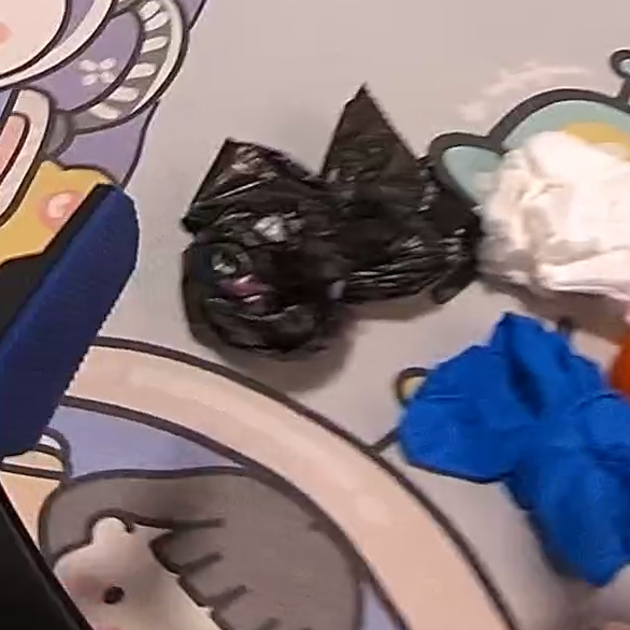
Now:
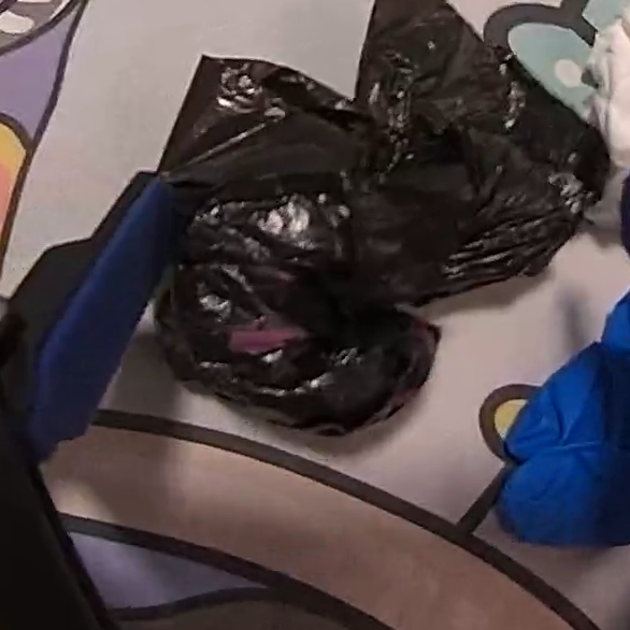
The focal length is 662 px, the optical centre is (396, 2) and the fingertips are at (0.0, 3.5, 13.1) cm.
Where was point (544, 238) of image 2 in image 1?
[425, 271]
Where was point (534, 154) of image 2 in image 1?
[436, 226]
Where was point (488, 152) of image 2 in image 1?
[407, 221]
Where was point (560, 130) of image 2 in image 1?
[457, 213]
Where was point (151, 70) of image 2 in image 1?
[195, 150]
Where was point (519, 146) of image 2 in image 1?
[428, 221]
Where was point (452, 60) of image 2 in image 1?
[388, 162]
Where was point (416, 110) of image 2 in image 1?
[360, 189]
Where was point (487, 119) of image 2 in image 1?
[410, 202]
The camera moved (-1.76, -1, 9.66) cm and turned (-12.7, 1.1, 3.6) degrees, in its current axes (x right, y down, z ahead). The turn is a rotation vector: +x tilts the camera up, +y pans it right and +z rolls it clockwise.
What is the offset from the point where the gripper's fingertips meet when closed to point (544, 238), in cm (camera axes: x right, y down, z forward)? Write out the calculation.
In image 1: (425, 271)
Lens distortion: noticeable, but triangulation still works here
Corrected for the turn = (425, 271) rotated by (12.7, -1.1, -3.6) degrees = (422, 110)
Parallax in y = 110 - 238 = -128 px
Pixels from centre = 110 - 2 = 108 px
Depth = (focal length * move down - pixels from centre * move ahead) / parallax = (662 * (-1) - 108 * 9.66) / (-128) = (-662 - 1043.28) / (-128) = -1705.28 / (-128) = 13.3 cm
Right of the camera ≈ 3.2 cm
Down from the camera ≈ 5.0 cm
Offset = (right, down, depth) - fingertips = (3.2, 5.0, 13.3) - (0.0, 3.5, 13.1) = (3.2, 1.5, 0.2) cm
Between the fingers? maybe
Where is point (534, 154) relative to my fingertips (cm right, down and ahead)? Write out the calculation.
In image 1: (436, 226)
Lens distortion: small
Corrected for the turn = (436, 226) rotated by (12.7, -1.1, -3.6) degrees = (430, 69)
Parallax in x = 430 - 534 = -104 px
Pixels from centre = 430 - 396 = 34 px
Depth = (focal length * move right - pixels from centre * move ahead) / parallax = (662 * (-1.76) - 34 * 9.66) / (-104) = (-1165.12 - 328.44) / (-104) = -1493.56 / (-104) = 14.4 cm
Right of the camera = (x - centre x) * depth / focal length = (534 - 396) * 14.4 / 662 = 3.0 cm
Down from the camera = (y - centre y) * depth / focal length = (154 - 2) * 14.4 / 662 = 3.3 cm
Offset = (right, down, depth) - fingertips = (3.0, 3.3, 14.4) - (0.0, 3.5, 13.1) = (3.0, -0.2, 1.3) cm
Between the fingers? maybe
